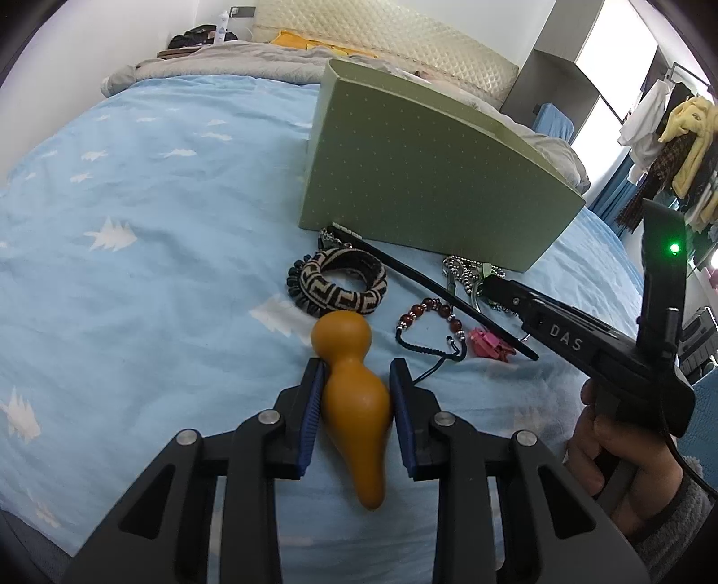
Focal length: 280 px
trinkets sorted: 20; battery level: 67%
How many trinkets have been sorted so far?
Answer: So far, 20 trinkets have been sorted.
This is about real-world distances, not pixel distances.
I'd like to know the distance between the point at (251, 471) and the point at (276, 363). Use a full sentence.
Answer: In the real scene, the point at (251, 471) and the point at (276, 363) are separated by 2.8 inches, point to point.
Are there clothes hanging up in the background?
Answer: Yes, several clothes are hanging on the right side of the background.
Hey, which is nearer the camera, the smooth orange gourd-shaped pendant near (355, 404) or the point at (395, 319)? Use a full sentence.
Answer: For the smooth orange gourd-shaped pendant near (355, 404) versus the point at (395, 319), closer to the camera is the smooth orange gourd-shaped pendant near (355, 404).
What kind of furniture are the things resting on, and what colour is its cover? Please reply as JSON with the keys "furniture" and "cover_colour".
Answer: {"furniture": "bed", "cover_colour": "light blue"}
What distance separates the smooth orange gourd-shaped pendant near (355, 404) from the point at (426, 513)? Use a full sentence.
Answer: The estimated distance from the point at (426, 513) to the smooth orange gourd-shaped pendant near (355, 404) is 2.8 inches.
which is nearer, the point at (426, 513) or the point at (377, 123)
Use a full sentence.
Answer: Out of the point at (426, 513) and the point at (377, 123), closest to the camera is the point at (426, 513).
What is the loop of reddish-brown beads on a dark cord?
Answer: A beaded bracelet
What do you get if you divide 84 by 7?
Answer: Dividing 84 by 7 gives 12.
